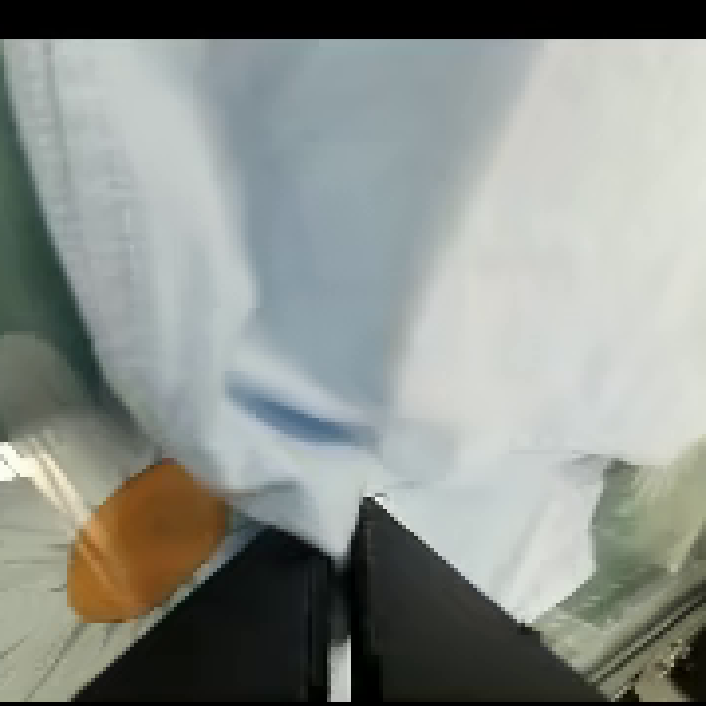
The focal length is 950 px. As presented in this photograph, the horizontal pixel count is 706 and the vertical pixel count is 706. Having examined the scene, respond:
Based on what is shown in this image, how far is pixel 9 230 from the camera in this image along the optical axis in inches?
5.13

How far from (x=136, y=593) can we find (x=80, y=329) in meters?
0.064

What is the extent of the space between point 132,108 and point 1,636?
9.5 centimetres

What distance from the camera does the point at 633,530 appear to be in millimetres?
429

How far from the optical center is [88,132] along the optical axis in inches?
4.96

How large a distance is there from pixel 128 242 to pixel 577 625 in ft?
1.166

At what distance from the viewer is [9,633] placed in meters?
0.165

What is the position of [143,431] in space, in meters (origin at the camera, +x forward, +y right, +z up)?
(0.167, -0.037, -0.014)

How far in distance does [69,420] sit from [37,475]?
0.41 inches

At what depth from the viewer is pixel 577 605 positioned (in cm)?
41.8

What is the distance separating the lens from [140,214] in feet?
0.445

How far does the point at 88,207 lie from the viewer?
13.2cm

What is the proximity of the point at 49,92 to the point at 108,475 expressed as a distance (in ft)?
0.232

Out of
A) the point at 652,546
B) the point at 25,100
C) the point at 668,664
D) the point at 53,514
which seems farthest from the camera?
the point at 668,664

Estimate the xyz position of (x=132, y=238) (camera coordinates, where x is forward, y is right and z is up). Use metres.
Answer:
(0.137, -0.032, 0.016)

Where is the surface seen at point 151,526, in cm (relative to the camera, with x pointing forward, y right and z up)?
(18.1, -3.9, -3.3)

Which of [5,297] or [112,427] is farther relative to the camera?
[112,427]

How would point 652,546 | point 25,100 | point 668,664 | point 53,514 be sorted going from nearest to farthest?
point 25,100, point 53,514, point 652,546, point 668,664

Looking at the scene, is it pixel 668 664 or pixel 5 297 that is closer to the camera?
pixel 5 297

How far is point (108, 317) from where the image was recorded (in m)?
0.142

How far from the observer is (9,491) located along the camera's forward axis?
15.1 cm

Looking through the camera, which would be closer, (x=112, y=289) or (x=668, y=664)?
(x=112, y=289)

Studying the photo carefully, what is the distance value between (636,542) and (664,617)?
149 millimetres
